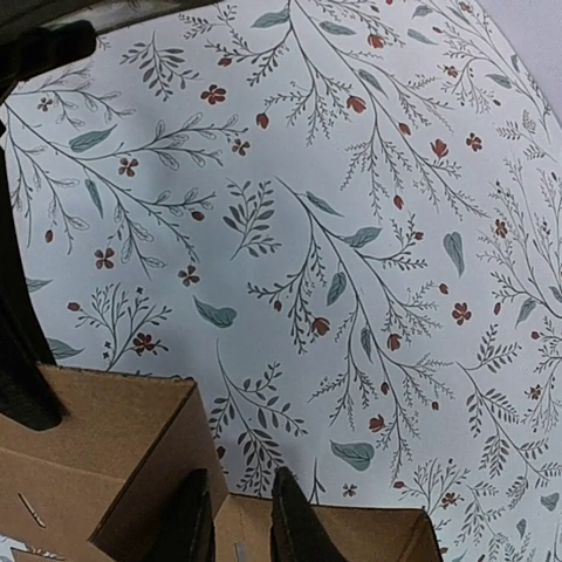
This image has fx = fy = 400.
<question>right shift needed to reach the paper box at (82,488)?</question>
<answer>nope</answer>
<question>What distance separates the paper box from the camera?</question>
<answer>Around 12.3 cm.</answer>
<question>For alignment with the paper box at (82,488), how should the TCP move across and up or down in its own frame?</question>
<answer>Left 5.6 cm, down 3.3 cm.</answer>
